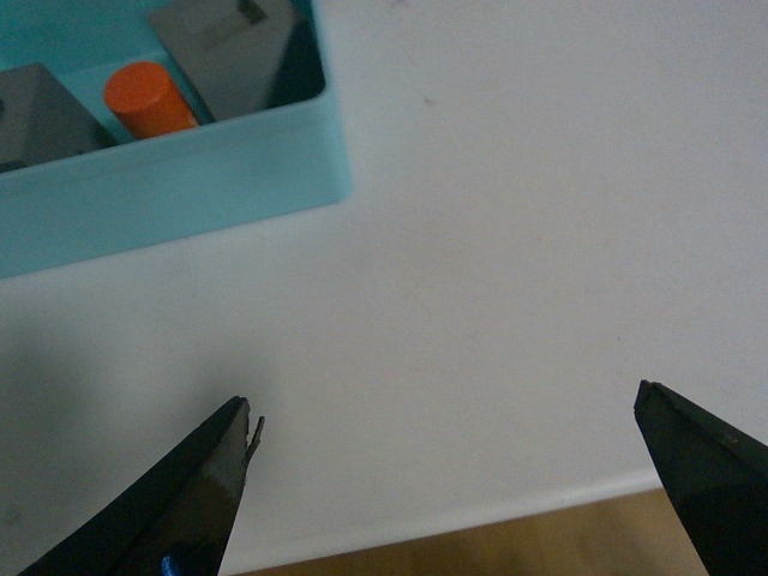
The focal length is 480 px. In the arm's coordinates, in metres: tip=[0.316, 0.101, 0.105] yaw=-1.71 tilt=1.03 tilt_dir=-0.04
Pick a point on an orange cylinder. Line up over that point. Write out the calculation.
Orange cylinder: at (142, 95)
Going straight down, the gripper lands at: (450, 494)
Error right in the image ≈ -0.187 m
Error up in the image ≈ 0.234 m
Image right, in the arm's axes = (cos(yaw), sin(yaw)) = (cos(-1.71), sin(-1.71)) = (-0.139, -0.990)
Image up, in the arm's axes = (-sin(yaw), cos(yaw)) = (0.990, -0.139)
Move = error right × image right + error up × image up = -0.187 × (-0.139, -0.990) + 0.234 × (0.990, -0.139) = (0.258, 0.153) m
Goal = tip + move = (0.316, 0.101) + (0.258, 0.153) = (0.574, 0.254) m
Distance to move = √(0.258² + 0.153²) = 0.300 m
Lined up before moving (within 0.02 m)? 0.300 ≥ 0.02, so no
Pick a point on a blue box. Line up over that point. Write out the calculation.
Blue box: at (276, 161)
Going straight down, the gripper lands at: (450, 494)
Error right in the image ≈ -0.095 m
Error up in the image ≈ 0.184 m
Image right, in the arm's axes = (cos(yaw), sin(yaw)) = (cos(-1.71), sin(-1.71)) = (-0.139, -0.990)
Image up, in the arm's axes = (-sin(yaw), cos(yaw)) = (0.990, -0.139)
Move = error right × image right + error up × image up = -0.095 × (-0.139, -0.990) + 0.184 × (0.990, -0.139) = (0.195, 0.068) m
Goal = tip + move = (0.316, 0.101) + (0.195, 0.068) = (0.511, 0.169) m
Distance to move = √(0.195² + 0.068²) = 0.207 m
Lined up before moving (within 0.02 m)? 0.207 ≥ 0.02, so no
